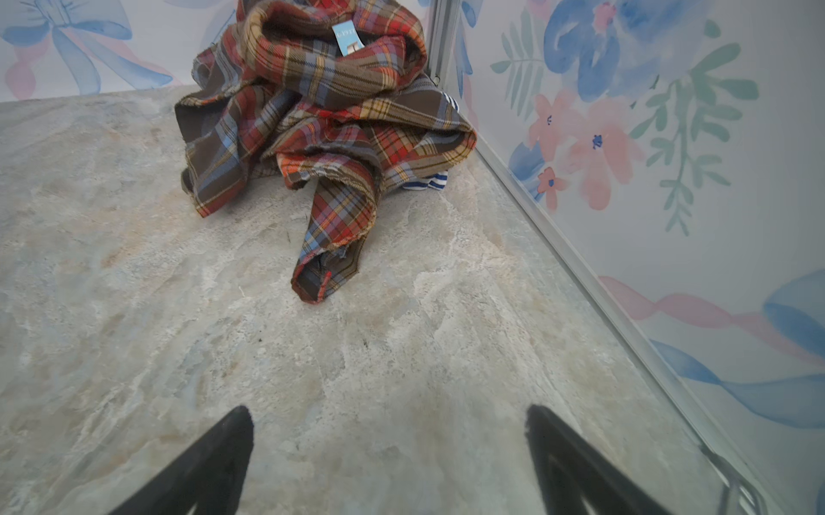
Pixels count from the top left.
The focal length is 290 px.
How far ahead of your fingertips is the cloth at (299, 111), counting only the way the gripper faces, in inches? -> 8 inches
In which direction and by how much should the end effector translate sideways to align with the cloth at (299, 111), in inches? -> left: 3 inches
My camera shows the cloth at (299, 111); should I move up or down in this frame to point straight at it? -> up
